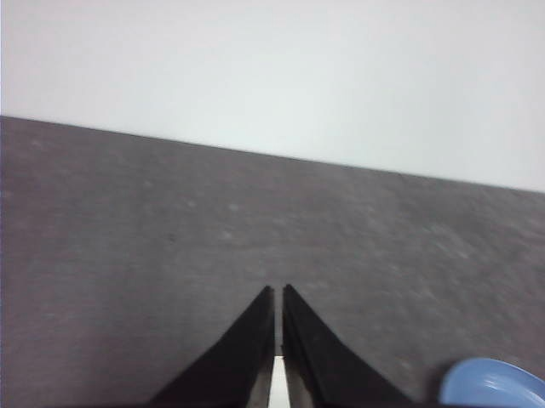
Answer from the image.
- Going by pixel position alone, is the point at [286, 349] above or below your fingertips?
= below
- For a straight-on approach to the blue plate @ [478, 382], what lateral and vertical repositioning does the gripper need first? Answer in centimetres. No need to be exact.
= right 23, then down 28
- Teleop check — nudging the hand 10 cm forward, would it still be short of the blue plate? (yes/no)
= yes
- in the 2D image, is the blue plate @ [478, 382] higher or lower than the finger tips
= lower
